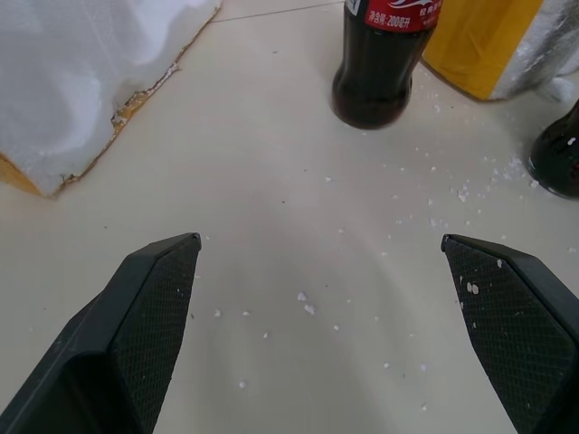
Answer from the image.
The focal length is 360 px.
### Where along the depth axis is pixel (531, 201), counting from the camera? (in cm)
22.9 cm

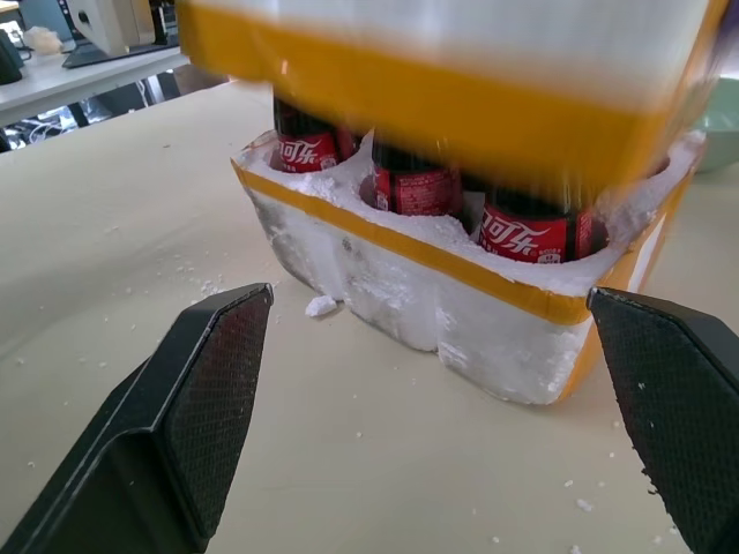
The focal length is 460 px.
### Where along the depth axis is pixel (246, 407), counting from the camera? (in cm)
8.6 cm

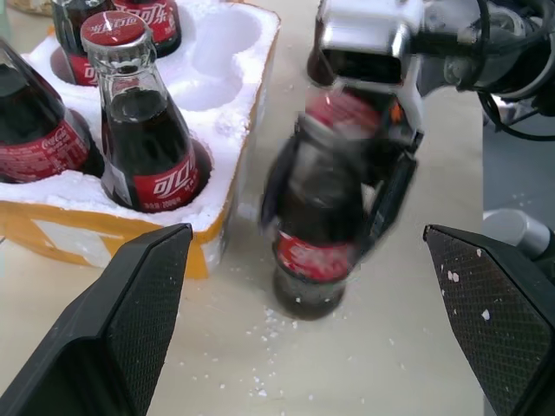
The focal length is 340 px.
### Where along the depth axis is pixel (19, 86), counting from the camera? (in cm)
17.5 cm

